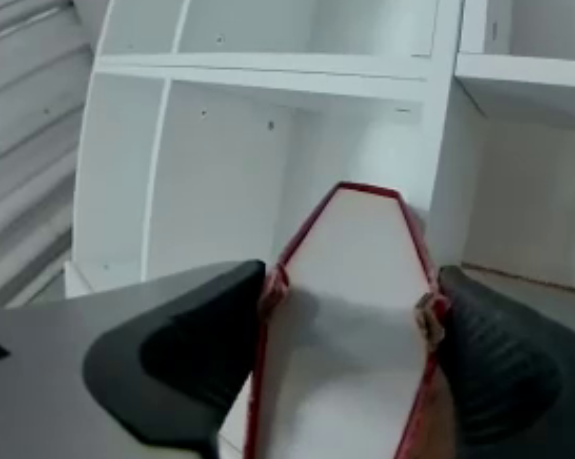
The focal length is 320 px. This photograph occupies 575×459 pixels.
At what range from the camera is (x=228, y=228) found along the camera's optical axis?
21.08 inches

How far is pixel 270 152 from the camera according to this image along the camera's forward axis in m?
0.546

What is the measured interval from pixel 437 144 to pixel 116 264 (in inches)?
28.93

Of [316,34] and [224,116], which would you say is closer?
[224,116]

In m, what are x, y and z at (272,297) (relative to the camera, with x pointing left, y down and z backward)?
(0.004, 0.020, -0.100)

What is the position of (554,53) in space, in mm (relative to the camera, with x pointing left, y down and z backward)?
(-391, -227, -313)

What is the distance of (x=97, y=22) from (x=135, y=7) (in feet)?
3.185

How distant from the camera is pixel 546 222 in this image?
53.1 cm

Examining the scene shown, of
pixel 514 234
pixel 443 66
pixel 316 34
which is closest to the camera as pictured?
pixel 443 66

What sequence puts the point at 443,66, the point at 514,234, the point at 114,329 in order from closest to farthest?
1. the point at 114,329
2. the point at 443,66
3. the point at 514,234

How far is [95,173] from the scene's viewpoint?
25.78 inches

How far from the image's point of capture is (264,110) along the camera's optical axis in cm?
50.1

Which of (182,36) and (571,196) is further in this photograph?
(571,196)

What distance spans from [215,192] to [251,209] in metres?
0.086

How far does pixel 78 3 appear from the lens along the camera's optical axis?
3.848 ft

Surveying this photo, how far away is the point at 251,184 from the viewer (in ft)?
1.774

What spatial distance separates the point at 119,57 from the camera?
1.568ft

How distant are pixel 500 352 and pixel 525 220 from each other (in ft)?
2.124

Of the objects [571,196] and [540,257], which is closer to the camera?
[571,196]

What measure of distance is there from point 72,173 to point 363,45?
123.1cm

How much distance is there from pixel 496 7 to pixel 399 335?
24.4cm

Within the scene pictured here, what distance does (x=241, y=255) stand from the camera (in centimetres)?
57.6

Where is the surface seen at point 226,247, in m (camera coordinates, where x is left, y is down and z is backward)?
(0.099, 0.031, -0.545)
